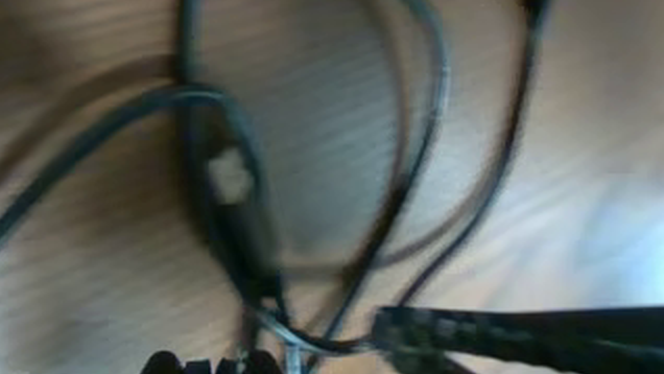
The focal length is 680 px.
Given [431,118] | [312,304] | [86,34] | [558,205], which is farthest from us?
[558,205]

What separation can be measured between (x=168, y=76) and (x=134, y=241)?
40mm

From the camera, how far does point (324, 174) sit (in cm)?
20.4

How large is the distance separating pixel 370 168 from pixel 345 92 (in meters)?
0.030

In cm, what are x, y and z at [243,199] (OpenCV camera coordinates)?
(-2.3, 0.3, 17.6)

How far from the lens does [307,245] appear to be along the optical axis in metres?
0.208

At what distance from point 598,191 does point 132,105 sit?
288 mm

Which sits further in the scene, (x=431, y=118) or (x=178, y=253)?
(x=431, y=118)

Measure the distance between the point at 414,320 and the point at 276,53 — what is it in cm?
7.9

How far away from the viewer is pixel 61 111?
0.134 m

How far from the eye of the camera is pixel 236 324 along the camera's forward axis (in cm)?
19.4

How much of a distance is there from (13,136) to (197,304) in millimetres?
72

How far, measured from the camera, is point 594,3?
0.307 m

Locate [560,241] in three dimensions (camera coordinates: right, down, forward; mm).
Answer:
(108, 26, 354)

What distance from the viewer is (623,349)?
16.6 centimetres

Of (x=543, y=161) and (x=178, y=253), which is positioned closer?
(x=178, y=253)

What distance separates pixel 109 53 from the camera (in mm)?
138

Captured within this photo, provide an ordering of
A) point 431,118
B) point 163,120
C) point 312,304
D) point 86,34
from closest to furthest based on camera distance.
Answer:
1. point 86,34
2. point 163,120
3. point 312,304
4. point 431,118

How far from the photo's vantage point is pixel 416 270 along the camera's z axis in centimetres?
26.0

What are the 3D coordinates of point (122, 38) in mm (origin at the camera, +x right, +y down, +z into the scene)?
(-45, -32, 140)

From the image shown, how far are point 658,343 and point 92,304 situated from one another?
12.7cm

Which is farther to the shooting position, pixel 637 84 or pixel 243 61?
pixel 637 84

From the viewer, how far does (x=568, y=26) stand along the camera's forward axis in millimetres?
296
